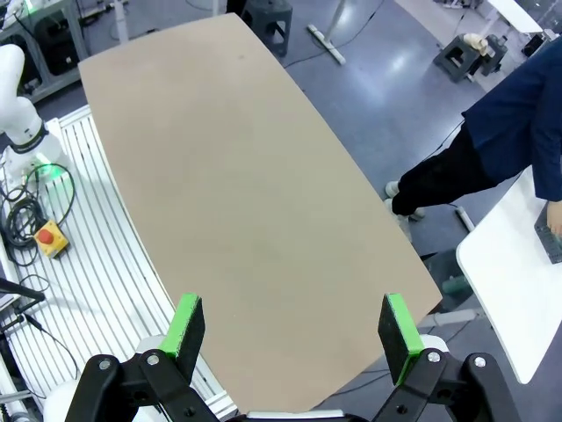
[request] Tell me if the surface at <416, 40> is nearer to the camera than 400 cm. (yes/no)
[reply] Yes.
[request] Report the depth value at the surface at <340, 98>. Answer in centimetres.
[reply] 216.7 cm.
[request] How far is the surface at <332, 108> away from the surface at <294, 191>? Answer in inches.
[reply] 59.4 in.
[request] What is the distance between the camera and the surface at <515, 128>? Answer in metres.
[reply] 0.890 m.
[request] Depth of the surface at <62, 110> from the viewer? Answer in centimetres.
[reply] 173.6 cm.
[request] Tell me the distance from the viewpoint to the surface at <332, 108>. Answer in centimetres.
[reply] 210.7 cm.
